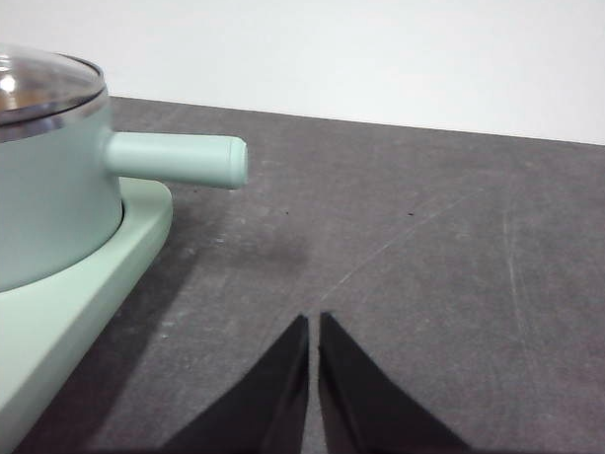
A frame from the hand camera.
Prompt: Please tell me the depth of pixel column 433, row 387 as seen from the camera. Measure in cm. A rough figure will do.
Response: 27 cm

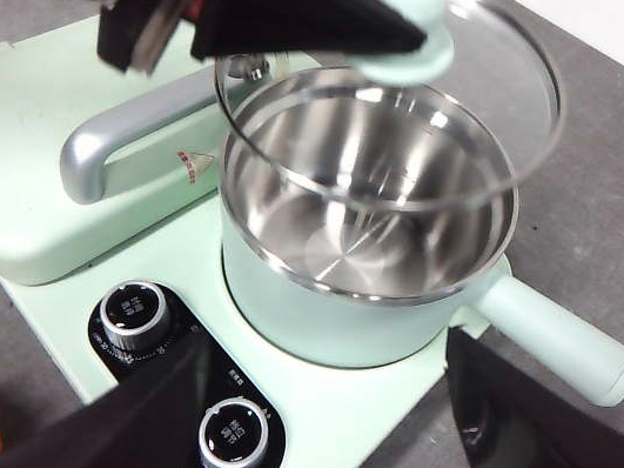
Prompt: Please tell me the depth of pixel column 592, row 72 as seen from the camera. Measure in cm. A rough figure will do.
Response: 59 cm

